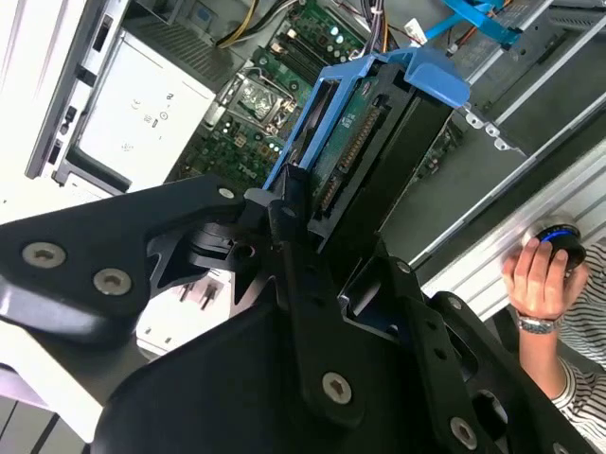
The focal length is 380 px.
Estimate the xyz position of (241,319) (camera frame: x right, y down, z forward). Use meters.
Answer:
(-0.012, 0.019, 0.077)

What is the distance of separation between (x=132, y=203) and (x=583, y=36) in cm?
33.1

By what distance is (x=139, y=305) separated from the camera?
2.64 inches

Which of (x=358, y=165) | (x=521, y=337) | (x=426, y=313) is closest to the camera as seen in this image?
(x=426, y=313)

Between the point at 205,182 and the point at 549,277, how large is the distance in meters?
0.530

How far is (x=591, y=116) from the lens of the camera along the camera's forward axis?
28.4 cm

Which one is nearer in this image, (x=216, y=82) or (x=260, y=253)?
(x=260, y=253)

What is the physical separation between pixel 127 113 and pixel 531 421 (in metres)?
0.324

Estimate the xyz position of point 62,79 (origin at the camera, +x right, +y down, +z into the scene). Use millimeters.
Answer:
(-179, -109, 278)

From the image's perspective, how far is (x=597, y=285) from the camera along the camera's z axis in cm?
79.4

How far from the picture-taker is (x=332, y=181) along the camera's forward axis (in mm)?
123

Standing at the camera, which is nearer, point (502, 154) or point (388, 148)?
point (388, 148)

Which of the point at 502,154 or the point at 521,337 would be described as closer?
the point at 502,154

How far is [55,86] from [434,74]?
0.292 meters

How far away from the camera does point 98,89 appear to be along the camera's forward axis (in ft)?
0.960

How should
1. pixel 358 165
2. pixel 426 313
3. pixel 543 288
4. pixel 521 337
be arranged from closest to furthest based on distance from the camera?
pixel 426 313, pixel 358 165, pixel 543 288, pixel 521 337

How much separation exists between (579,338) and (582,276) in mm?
477

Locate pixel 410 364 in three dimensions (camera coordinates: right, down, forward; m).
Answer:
(0.024, 0.030, 0.081)

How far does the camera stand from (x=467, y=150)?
16.58 inches

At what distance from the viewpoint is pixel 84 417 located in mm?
60

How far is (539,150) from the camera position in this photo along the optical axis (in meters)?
0.301

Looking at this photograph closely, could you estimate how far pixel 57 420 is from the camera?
1.182 m

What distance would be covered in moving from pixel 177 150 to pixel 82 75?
0.286 feet
